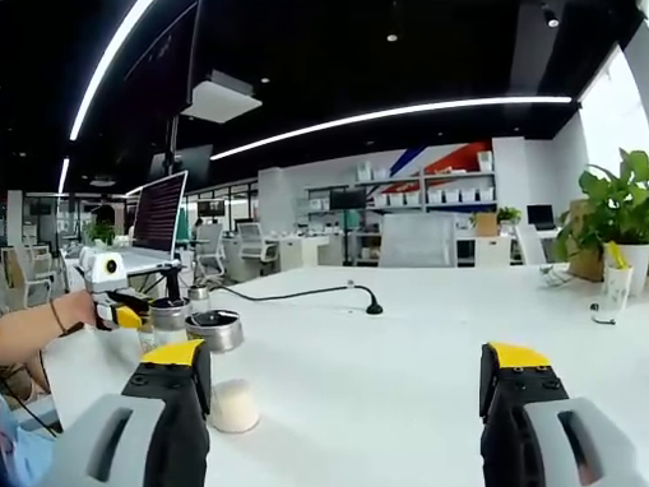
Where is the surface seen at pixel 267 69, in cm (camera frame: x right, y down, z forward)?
(-72.2, -202.3, 263.3)

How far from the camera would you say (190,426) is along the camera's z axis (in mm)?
63

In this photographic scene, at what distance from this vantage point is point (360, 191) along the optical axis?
3.992 meters

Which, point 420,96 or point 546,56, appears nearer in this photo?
point 546,56

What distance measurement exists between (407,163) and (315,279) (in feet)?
15.473

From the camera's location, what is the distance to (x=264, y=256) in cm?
377.2

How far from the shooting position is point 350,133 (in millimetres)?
4954

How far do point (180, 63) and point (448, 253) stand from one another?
1.447m

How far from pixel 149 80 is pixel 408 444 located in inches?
39.53

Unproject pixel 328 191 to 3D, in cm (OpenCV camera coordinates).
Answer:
(7.7, -111.8, 575.5)

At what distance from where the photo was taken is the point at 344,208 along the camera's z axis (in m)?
4.077

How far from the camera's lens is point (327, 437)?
210 millimetres

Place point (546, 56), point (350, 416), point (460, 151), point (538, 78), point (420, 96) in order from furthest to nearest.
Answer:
point (460, 151)
point (420, 96)
point (538, 78)
point (546, 56)
point (350, 416)

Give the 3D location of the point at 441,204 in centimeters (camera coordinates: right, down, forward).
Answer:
(215.9, -70.3, 459.2)

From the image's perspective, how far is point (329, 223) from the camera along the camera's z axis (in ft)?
19.009

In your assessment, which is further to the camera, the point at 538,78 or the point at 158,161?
the point at 538,78

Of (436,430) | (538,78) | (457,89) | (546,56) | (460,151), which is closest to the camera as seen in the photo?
(436,430)

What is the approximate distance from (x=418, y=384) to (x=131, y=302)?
0.436 metres

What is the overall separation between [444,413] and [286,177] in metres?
6.083

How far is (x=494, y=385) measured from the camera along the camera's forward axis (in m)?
0.072

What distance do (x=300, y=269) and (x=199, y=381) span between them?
1.140 meters

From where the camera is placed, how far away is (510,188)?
392.6 cm
